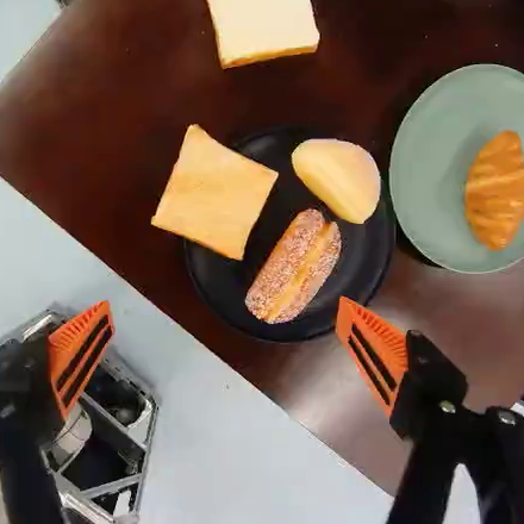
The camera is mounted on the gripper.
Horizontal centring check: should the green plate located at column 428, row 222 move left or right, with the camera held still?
Left.
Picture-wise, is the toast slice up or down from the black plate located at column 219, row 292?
Up.
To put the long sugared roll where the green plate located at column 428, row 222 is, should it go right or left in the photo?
Right.
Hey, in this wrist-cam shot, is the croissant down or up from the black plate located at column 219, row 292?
Up.
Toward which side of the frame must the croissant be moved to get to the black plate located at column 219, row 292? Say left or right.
Left.
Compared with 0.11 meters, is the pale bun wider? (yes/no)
No.
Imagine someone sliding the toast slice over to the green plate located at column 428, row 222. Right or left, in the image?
Right.
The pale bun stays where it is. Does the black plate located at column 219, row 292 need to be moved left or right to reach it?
Right.
